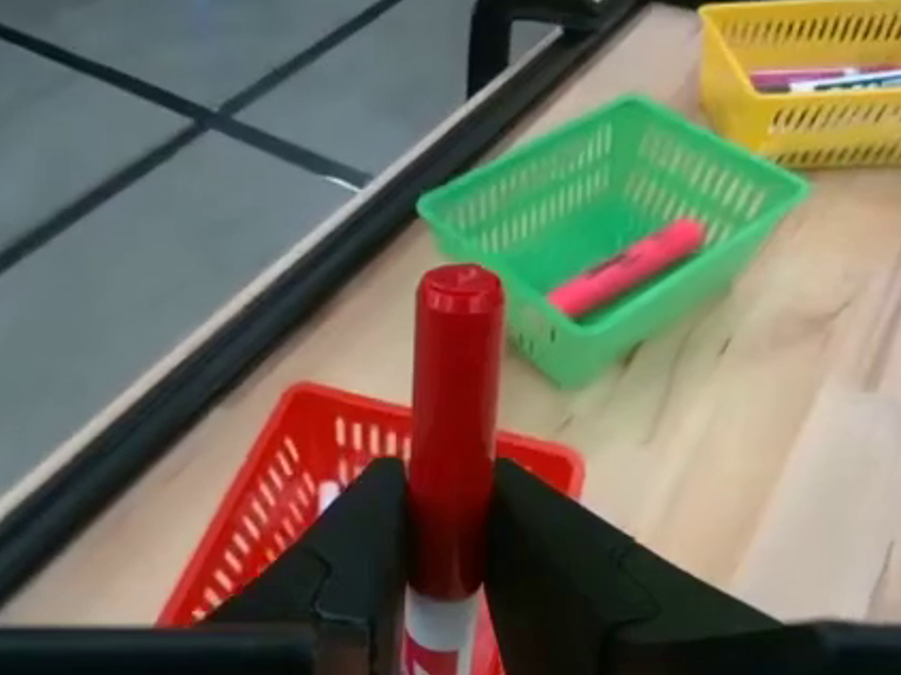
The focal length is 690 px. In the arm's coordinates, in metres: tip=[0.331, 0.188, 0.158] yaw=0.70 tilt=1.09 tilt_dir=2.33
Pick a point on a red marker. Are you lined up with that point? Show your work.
Red marker: at (454, 431)
Spot straight below the gripper: (447, 490)
Error right in the image ≈ 0.001 m
Error up in the image ≈ -0.008 m (as if seen from straight overhead; perspective puts the point's pixel above the landing spot)
Image right, in the arm's axes = (cos(yaw), sin(yaw)) = (cos(0.70), sin(0.70)) = (0.765, 0.644)
Image up, in the arm's axes = (-sin(yaw), cos(yaw)) = (-0.644, 0.765)
Move = error right × image right + error up × image up = 0.001 × (0.765, 0.644) + (-0.008) × (-0.644, 0.765) = (0.006, -0.005) m
New position = tip + move = (0.331, 0.188) + (0.006, -0.005) = (0.337, 0.183) m
Length of the move = √(0.006² + (-0.005)²) = 0.008 m
Lined up (within 0.02 m)? 0.008 < 0.02, so yes
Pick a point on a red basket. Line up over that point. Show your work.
Red basket: at (256, 539)
Spot straight below the gripper: (447, 490)
Error right in the image ≈ -0.072 m
Error up in the image ≈ 0.063 m (as if seen from straight overhead; perspective puts the point's pixel below the landing spot)
Image right, in the arm's axes = (cos(yaw), sin(yaw)) = (cos(0.70), sin(0.70)) = (0.765, 0.644)
Image up, in the arm's axes = (-sin(yaw), cos(yaw)) = (-0.644, 0.765)
Move = error right × image right + error up × image up = -0.072 × (0.765, 0.644) + 0.063 × (-0.644, 0.765) = (-0.096, 0.002) m
New position = tip + move = (0.331, 0.188) + (-0.096, 0.002) = (0.235, 0.190) m
Length of the move = √((-0.096)² + 0.002²) = 0.096 m
Lined up to begin with (within 0.02 m)? 0.096 ≥ 0.02, so no
